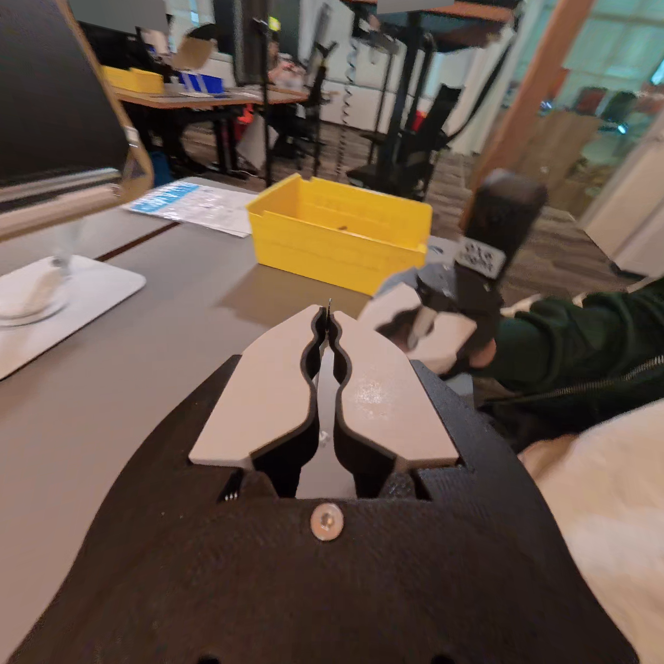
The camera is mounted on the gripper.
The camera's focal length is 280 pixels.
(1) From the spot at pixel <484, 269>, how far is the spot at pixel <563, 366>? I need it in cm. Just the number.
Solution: 18.0
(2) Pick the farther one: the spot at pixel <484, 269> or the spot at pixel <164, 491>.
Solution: spot at pixel <484, 269>
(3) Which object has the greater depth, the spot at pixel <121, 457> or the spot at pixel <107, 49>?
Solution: spot at pixel <107, 49>
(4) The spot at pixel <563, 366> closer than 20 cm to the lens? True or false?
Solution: False
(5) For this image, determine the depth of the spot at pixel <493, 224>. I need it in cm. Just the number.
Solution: 20.9
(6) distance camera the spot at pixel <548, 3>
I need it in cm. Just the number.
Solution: 348.9
